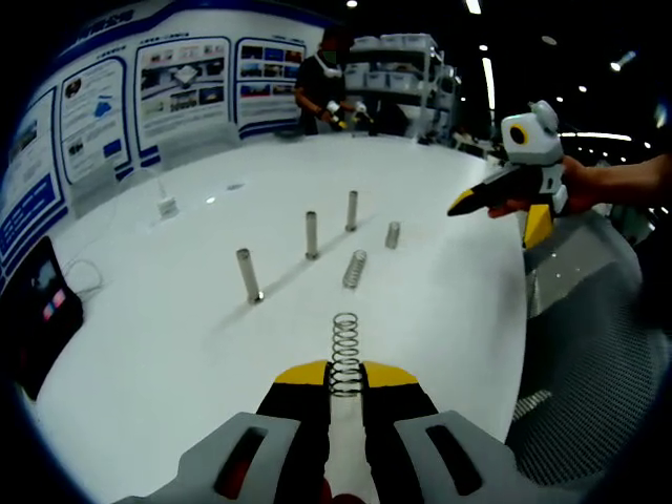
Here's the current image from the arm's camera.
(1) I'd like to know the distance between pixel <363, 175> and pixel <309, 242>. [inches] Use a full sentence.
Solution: Pixel <309, 242> lies at a distance from pixel <363, 175> of about 14.3 in.
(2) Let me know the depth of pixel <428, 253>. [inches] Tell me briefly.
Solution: Pixel <428, 253> has a depth from the camera of 11.2 in.
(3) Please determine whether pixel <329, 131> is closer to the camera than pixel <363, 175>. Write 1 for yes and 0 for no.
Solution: 0
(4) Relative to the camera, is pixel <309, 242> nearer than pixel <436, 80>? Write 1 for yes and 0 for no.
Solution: 1
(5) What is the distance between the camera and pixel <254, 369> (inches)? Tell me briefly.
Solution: In camera coordinates, pixel <254, 369> has a depth of 5.9 in.
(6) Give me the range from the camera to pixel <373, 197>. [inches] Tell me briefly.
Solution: Measured from the camera, pixel <373, 197> is 16.8 in away.
